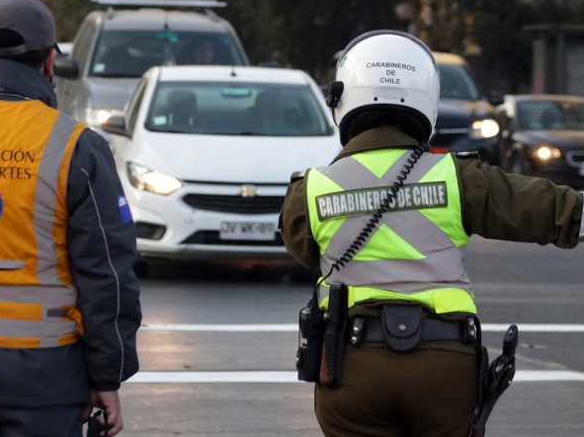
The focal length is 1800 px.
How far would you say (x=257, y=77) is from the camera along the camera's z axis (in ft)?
50.0

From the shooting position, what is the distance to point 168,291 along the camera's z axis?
13130 millimetres

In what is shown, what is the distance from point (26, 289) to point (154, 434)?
3.81 m

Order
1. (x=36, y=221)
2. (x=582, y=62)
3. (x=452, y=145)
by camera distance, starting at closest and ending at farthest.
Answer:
(x=36, y=221) → (x=452, y=145) → (x=582, y=62)

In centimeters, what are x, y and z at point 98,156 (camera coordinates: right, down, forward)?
(-47, -15, 435)

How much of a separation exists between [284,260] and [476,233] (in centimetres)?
918

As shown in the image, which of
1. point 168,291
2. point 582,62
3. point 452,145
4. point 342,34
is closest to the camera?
point 168,291

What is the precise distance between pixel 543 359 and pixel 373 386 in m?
6.44

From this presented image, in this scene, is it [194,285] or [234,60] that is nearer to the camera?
[194,285]

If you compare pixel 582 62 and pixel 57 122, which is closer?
pixel 57 122

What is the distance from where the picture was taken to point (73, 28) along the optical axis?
69.0 metres

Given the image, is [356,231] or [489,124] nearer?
[356,231]

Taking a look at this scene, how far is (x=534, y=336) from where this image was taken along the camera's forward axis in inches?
449

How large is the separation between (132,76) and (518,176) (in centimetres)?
1533

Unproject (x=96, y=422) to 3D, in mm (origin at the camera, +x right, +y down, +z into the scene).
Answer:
(-488, 511, 4486)

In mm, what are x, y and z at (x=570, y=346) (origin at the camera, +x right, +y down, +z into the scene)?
(1700, 784, 11055)

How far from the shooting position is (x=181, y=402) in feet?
28.9

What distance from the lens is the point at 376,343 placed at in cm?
428

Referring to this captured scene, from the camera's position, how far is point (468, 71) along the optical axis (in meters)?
26.9

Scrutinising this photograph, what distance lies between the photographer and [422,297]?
430cm

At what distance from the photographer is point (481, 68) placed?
46150 mm

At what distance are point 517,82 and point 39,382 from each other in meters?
42.1

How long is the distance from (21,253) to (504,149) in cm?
2346
